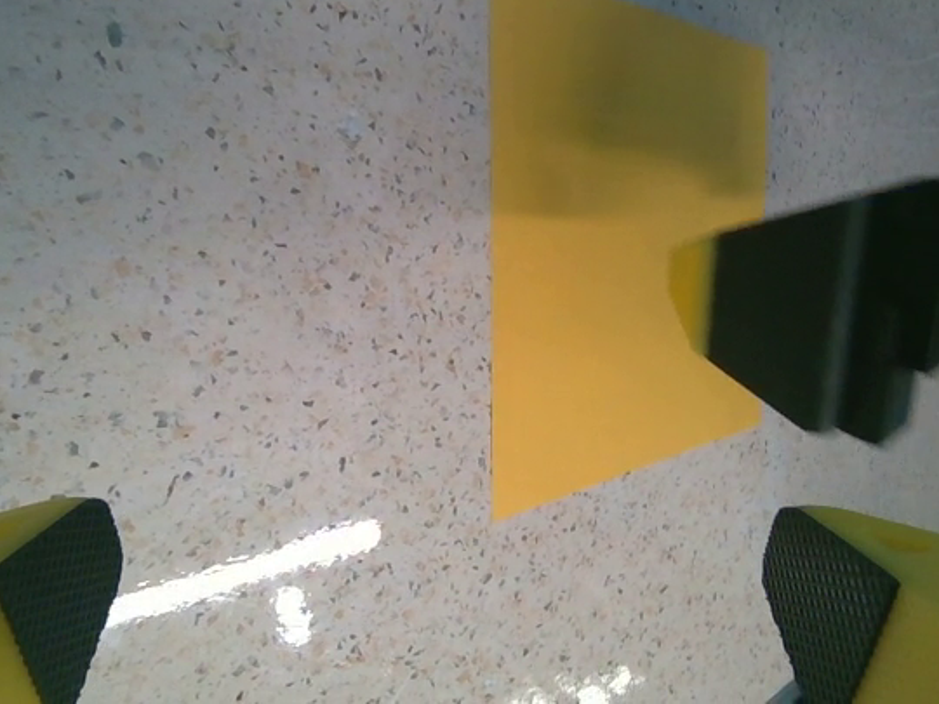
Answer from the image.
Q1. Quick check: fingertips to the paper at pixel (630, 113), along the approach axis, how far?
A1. 20.6 centimeters

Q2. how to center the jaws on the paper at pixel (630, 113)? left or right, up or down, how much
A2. 7.5 centimeters to the right, 1.1 centimeters up

